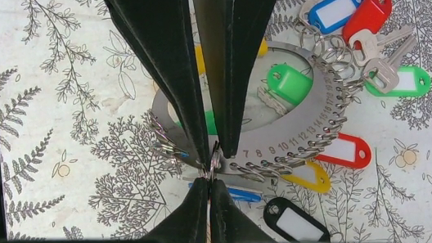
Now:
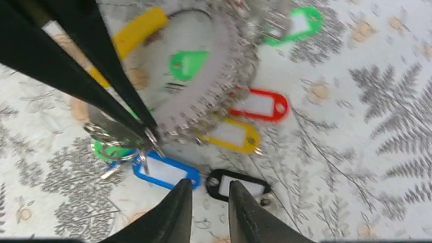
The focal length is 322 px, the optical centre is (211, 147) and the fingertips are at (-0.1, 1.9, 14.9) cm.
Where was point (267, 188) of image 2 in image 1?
[325, 235]
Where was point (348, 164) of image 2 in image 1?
[413, 240]
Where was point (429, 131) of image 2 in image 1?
out of view
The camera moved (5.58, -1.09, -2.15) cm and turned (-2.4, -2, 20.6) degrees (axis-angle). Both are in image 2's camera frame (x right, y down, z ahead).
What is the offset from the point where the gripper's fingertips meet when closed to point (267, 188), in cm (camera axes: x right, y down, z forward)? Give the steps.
Match in image 1: (325, 235)
Lens distortion: small
With the camera's turn undone = (325, 235) rotated by (2.4, 2, -20.6) degrees = (358, 174)
Disparity in x = 358 - 267 = 91 px
Pixels from centre = 358 - 211 = 147 px
Depth = (focal length × move right - pixels from centre × move ahead) / disparity = (322 × 5.58 - 147 × (-2.15)) / 91 = (1796.76 - (-316.05)) / 91 = 2112.81 / 91 = 23.2 cm
Right of the camera = (x - centre x) × depth / focal length = (267 - 211) × 23.2 / 322 = 4.0 cm
Down from the camera = (y - centre y) × depth / focal length = (188 - 147) × 23.2 / 322 = 3.0 cm
From the fingertips = (right, down, depth) - fingertips = (4.0, 3.0, 23.2) - (-0.1, 1.9, 14.9) = (4.1, 1.1, 8.3) cm
Between the fingers? no
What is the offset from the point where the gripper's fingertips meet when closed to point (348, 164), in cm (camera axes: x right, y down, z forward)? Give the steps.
Match in image 1: (413, 240)
Lens distortion: small
With the camera's turn undone = (413, 240) rotated by (2.4, 2, -20.6) degrees = (445, 148)
Disparity in x = 445 - 348 = 97 px
Pixels from centre = 445 - 211 = 234 px
Depth = (focal length × move right - pixels from centre × move ahead) / disparity = (322 × 5.58 - 234 × (-2.15)) / 97 = (1796.76 - (-503.1)) / 97 = 2299.86 / 97 = 23.7 cm
Right of the camera = (x - centre x) × depth / focal length = (348 - 211) × 23.7 / 322 = 10.1 cm
Down from the camera = (y - centre y) × depth / focal length = (164 - 147) × 23.7 / 322 = 1.3 cm
From the fingertips = (right, down, depth) - fingertips = (10.1, 1.3, 23.7) - (-0.1, 1.9, 14.9) = (10.2, -0.6, 8.8) cm
Between the fingers? no
